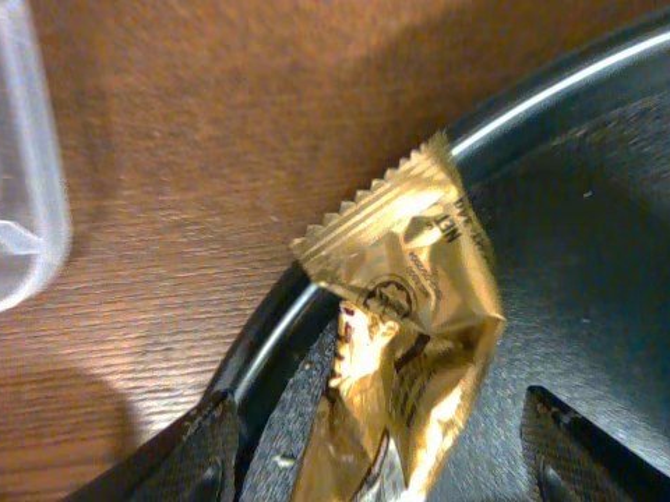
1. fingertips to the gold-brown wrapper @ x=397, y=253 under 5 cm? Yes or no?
Yes
